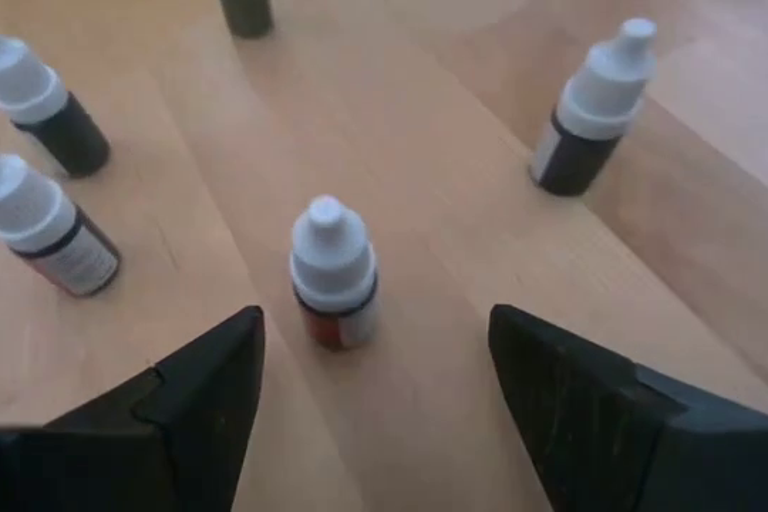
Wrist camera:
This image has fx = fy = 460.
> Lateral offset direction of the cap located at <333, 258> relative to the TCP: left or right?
Going by the photo, left.
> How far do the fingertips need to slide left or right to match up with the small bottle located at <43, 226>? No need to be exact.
Close to 3 inches to the left.
